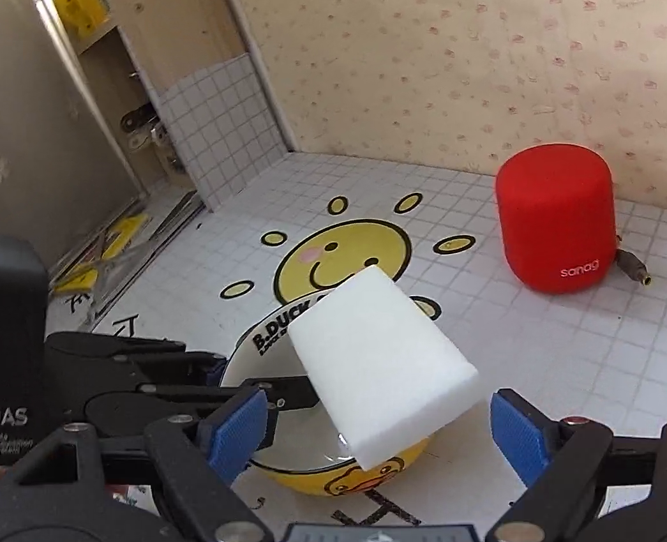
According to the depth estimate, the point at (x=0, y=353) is 5 inches from the camera.
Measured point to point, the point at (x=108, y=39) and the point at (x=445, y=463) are 27 inches apart.
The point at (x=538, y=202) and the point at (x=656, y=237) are 5 inches apart.
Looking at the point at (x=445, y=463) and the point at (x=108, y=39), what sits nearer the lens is the point at (x=445, y=463).
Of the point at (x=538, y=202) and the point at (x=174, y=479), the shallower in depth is the point at (x=174, y=479).
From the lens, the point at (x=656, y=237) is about 12 inches away.
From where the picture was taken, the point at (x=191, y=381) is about 10 inches away.
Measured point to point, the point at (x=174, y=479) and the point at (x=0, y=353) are 4 inches apart.
